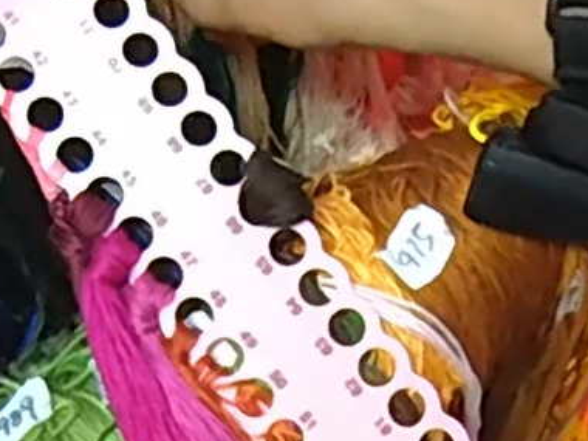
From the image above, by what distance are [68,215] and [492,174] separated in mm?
134

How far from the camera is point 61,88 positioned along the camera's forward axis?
1.017 feet

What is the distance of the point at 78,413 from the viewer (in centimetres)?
30.3

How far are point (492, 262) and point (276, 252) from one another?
7.7cm

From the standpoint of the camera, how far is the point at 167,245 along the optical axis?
30.8 centimetres

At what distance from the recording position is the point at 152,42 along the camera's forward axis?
1.040ft

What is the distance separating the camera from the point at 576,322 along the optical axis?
0.371 m

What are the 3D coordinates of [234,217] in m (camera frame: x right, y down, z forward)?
(-0.019, -0.001, 0.311)

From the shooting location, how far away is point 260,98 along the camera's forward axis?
469 millimetres

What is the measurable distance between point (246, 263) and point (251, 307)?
0.045 ft

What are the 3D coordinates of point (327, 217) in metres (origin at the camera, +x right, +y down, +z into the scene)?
(0.011, -0.001, 0.342)

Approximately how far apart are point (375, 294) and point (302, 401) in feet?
0.142

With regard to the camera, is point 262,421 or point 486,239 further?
point 486,239

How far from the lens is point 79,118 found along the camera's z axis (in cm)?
30.9

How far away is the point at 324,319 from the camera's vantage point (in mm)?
312

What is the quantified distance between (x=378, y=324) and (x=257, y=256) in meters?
0.044

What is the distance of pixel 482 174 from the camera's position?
1.056 feet

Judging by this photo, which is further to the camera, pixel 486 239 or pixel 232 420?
pixel 486 239

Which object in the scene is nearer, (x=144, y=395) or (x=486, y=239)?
(x=144, y=395)

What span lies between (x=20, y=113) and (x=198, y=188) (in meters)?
0.060

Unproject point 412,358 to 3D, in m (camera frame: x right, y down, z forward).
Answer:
(0.039, 0.045, 0.326)
